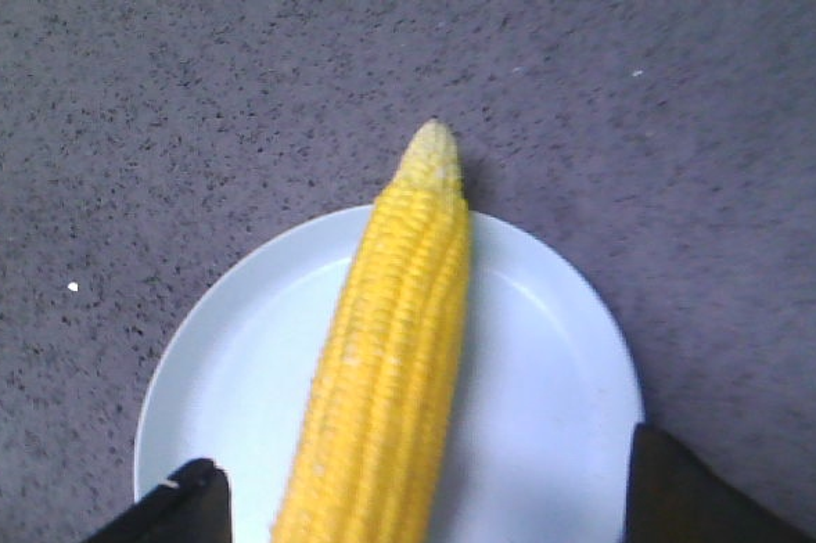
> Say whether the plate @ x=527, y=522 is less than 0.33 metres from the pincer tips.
yes
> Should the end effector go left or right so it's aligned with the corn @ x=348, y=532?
left
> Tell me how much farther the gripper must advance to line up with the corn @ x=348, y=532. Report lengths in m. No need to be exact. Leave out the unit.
0.07
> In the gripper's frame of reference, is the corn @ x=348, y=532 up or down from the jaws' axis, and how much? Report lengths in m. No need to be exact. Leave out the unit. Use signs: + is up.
-0.06
